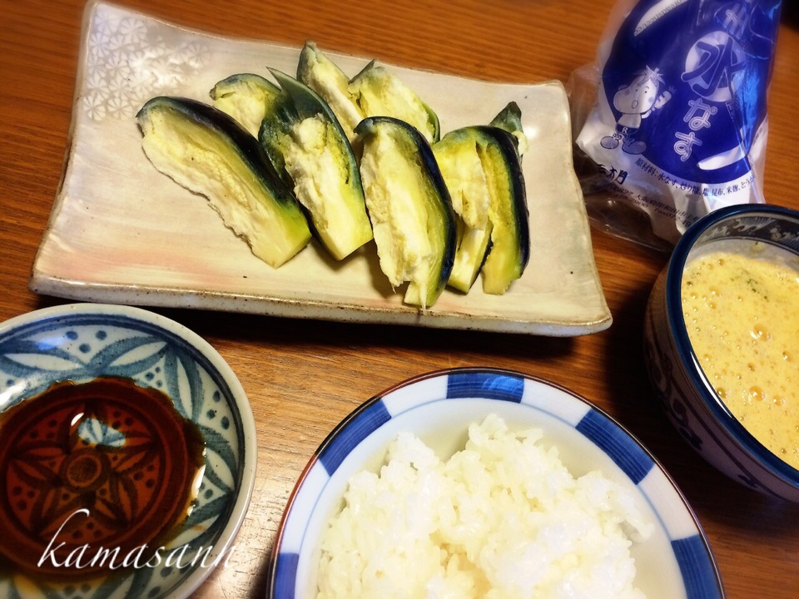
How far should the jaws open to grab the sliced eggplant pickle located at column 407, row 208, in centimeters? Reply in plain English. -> 3.1 centimeters wide.
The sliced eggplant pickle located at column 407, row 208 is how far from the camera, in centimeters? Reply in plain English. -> It's roughly 27.6 centimeters from the lens.
